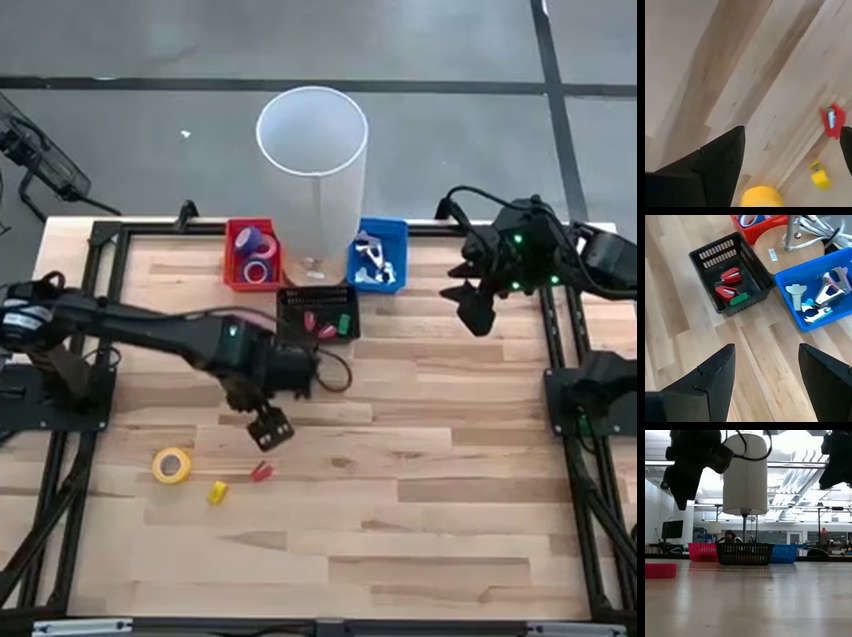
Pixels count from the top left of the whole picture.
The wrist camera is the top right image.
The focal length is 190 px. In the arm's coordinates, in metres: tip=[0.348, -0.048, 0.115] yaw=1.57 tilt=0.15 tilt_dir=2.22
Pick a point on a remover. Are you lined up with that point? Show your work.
Remover: pixel (832, 120)
Where the gripper would land: (773, 97)
Offset right in the image ≈ 0.067 m
Offset up in the image ≈ -0.026 m
Image right, in the arm's axes = (cos(yaw), sin(yaw)) = (cos(1.57), sin(1.57)) = (0.001, 1.000)
Image up, in the arm's axes = (-sin(yaw), cos(yaw)) = (-1.000, 0.001)
Move = offset right × image right + offset up × image up = 0.067 × (0.001, 1.000) + (-0.026) × (-1.000, 0.001) = (0.026, 0.067) m
Goal = tip + move = (0.348, -0.048) + (0.026, 0.067) = (0.374, 0.019) m
Length of the move = √(0.026² + 0.067²) = 0.072 m
Lined up (within 0.02 m)? 0.072 ≥ 0.02, so no
